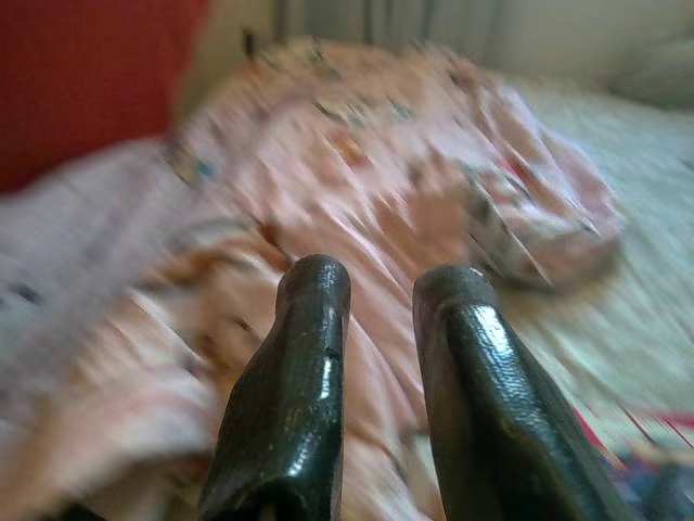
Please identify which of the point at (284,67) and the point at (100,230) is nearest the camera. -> the point at (100,230)
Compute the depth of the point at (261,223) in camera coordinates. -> approximately 452 millimeters
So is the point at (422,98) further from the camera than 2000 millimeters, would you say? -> no
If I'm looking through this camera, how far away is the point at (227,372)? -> approximately 297 millimeters
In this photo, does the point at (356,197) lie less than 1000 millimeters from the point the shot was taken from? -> yes
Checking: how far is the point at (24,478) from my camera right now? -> approximately 206 millimeters
